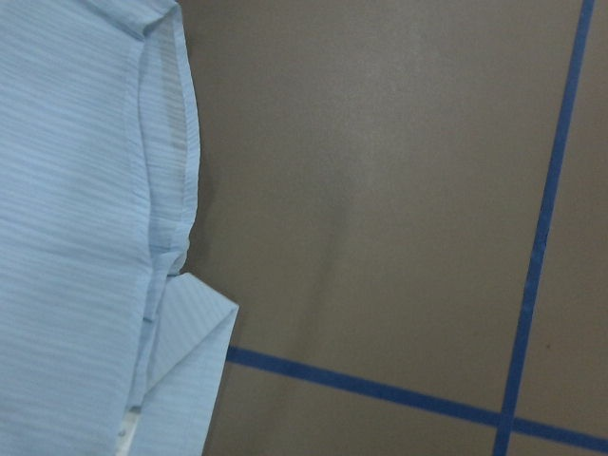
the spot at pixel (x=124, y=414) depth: 25.1 cm.
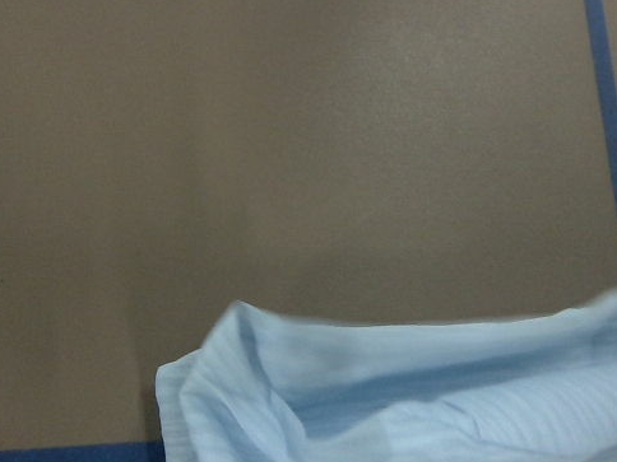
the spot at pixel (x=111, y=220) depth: 22.8 cm.
